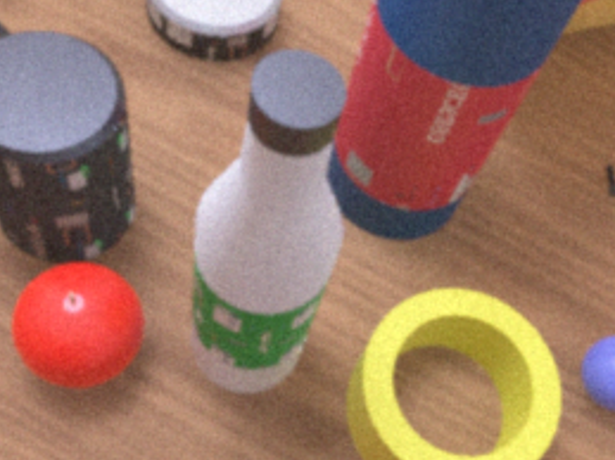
Input: How far away from the viewer does point x=340, y=96 sit?
Output: 269 millimeters.
Input: How far does the can at x=48, y=143 lie from the point of view of this shot?
Output: 385 millimeters.
Input: Compute the depth of point x=516, y=363 in camera coordinates.
Output: 446 millimeters.
Input: Point x=397, y=164 and point x=497, y=271: which one is nearer to the camera?
Output: Point x=397, y=164.
Input: How long would a straight line from the can at x=48, y=143 to point x=397, y=164 be?
Output: 170 millimeters.
Input: What's the distance from my viewpoint to point x=362, y=228?
Output: 511 millimeters.
